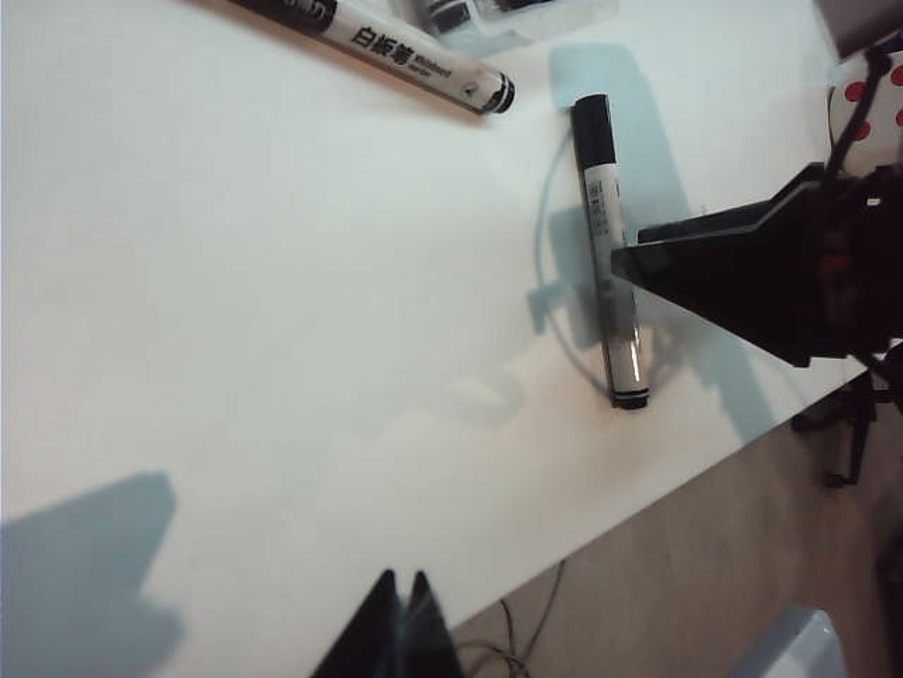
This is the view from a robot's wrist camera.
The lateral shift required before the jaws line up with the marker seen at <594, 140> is 6.6 centimeters to the right.
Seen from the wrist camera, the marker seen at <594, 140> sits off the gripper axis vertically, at 1.8 centimeters up.
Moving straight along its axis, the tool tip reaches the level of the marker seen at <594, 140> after 23.3 centimeters.
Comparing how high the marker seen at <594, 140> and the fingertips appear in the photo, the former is higher.
